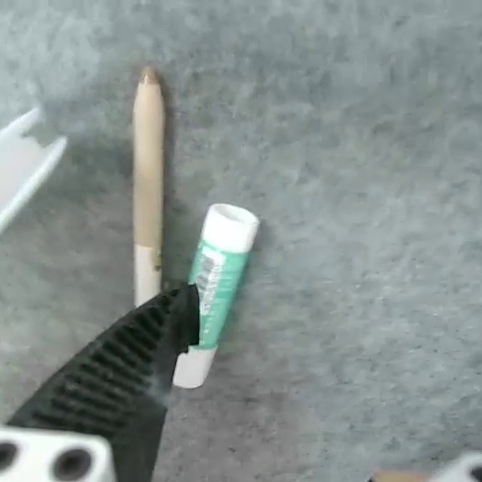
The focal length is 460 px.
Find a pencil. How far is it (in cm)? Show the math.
Location: (149, 171)
Edges: (134, 186), (163, 186)
Span in pixels = 163 - 134 = 29 px
Real span ~ 1.2 cm
Depth = focal length * real span / span in pixels = 460 * 1.2 / 29 = 19.0 cm
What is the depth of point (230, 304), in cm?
19.3
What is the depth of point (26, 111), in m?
0.180
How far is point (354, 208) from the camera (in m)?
0.177
